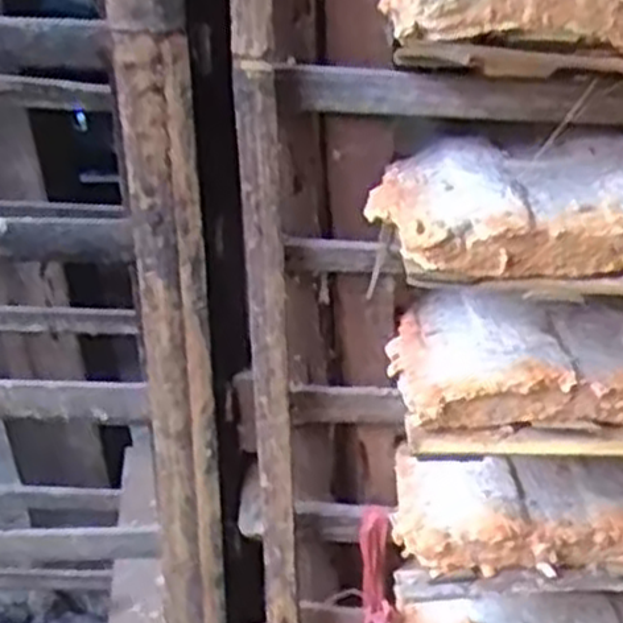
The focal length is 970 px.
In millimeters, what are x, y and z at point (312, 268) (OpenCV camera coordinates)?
(1, -21, 508)

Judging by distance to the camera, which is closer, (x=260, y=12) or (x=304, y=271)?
(x=260, y=12)

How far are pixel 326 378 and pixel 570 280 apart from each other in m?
0.178

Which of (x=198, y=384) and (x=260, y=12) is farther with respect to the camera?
(x=198, y=384)

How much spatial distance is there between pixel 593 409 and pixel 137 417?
0.840ft

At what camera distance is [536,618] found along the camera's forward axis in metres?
0.535

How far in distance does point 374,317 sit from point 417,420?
3.96 inches

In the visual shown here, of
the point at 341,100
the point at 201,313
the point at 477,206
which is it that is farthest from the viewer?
the point at 201,313

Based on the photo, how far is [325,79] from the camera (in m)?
0.468

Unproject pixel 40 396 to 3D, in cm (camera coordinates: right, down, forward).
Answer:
(-14.9, 4.8, 55.8)

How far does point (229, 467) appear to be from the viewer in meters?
0.560

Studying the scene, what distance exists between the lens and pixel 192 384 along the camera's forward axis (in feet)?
1.761

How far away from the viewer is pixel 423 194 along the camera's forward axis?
43.2 cm

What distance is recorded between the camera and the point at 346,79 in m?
0.465

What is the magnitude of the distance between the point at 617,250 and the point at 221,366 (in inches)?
9.12

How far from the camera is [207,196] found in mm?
490

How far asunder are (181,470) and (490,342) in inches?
7.64

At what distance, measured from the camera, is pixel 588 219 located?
16.09 inches

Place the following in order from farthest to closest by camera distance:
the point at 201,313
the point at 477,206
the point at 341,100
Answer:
the point at 201,313
the point at 341,100
the point at 477,206

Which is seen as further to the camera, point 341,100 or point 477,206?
point 341,100

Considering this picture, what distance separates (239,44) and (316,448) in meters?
0.223

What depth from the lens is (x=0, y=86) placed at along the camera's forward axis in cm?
79.8

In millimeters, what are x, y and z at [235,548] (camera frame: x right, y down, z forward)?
(-45, 141, 578)
